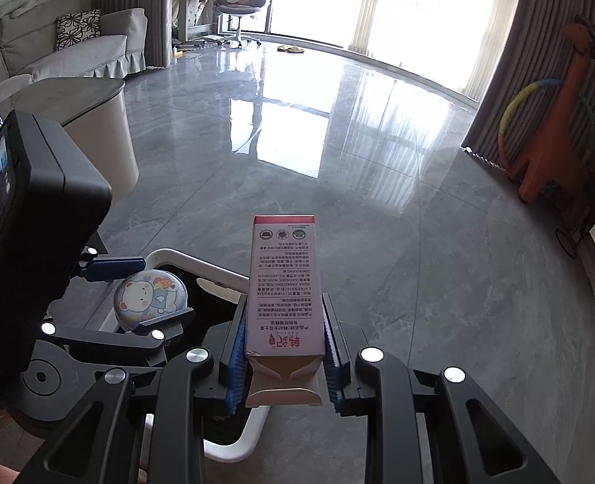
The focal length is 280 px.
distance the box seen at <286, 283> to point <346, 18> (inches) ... 147
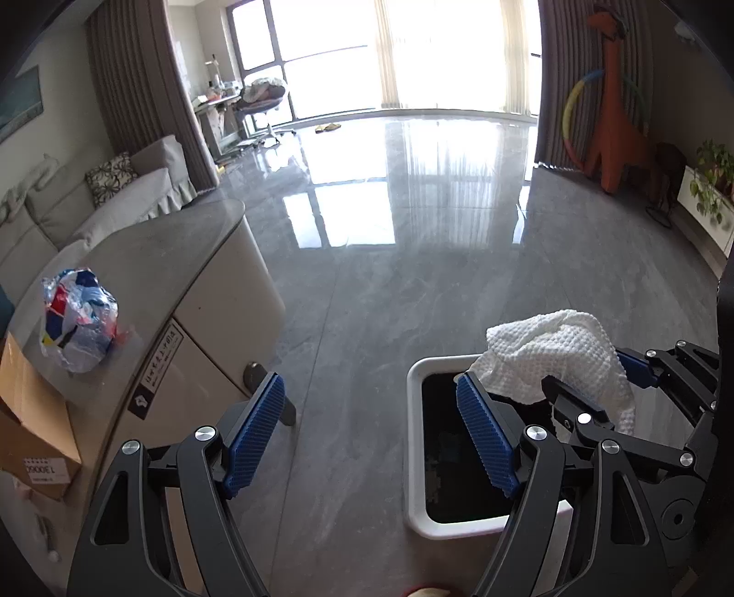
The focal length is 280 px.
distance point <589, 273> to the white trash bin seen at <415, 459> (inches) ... 36
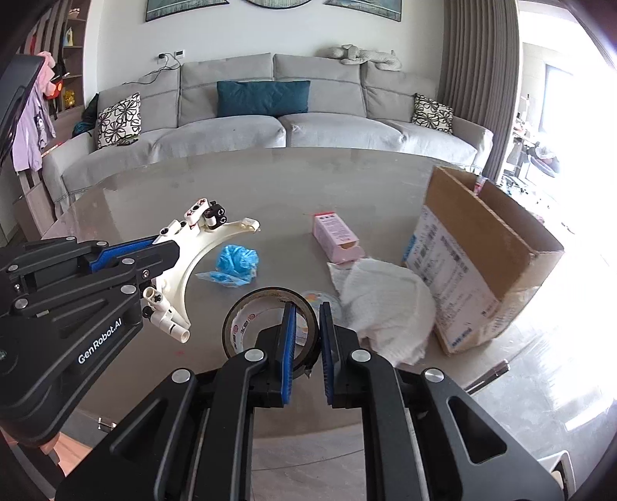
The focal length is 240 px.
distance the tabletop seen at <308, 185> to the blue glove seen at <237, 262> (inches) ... 10
